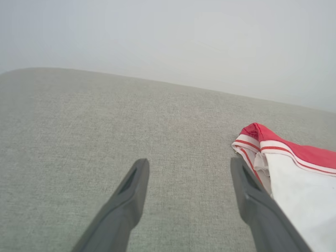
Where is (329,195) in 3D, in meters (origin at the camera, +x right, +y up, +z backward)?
(0.155, -0.067, -0.175)

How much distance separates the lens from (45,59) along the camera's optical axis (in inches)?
23.72

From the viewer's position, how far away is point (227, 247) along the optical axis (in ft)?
0.547

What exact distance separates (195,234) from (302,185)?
0.114 meters

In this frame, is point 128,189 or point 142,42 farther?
point 142,42

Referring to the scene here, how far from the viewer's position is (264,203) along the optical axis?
0.069 metres

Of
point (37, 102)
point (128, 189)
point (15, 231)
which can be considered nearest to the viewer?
point (128, 189)

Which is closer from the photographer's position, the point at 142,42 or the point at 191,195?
the point at 191,195

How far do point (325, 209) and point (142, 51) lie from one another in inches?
21.11

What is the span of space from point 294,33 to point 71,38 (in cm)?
59.8

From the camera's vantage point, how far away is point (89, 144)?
249 millimetres

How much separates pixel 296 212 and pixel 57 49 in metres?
0.651

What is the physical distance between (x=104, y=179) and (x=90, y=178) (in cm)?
1.3

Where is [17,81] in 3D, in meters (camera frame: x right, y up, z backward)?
(-0.254, 0.076, -0.372)

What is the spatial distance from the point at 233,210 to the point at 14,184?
8.13 inches

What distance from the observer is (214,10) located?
50.1cm

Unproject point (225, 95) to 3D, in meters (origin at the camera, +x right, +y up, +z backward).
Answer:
(0.115, 0.061, -0.400)

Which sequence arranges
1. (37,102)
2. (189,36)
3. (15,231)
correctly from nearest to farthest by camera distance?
(15,231)
(37,102)
(189,36)

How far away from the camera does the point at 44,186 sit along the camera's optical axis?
202 mm

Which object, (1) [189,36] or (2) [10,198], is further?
(1) [189,36]

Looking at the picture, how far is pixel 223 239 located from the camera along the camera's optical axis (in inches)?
6.76

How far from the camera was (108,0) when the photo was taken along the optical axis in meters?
0.510

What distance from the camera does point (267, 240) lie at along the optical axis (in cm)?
6.0
